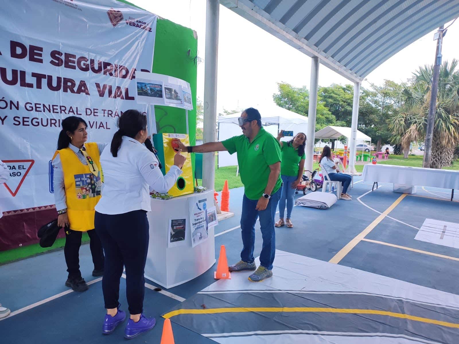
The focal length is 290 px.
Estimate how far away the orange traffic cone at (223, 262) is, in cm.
336.1
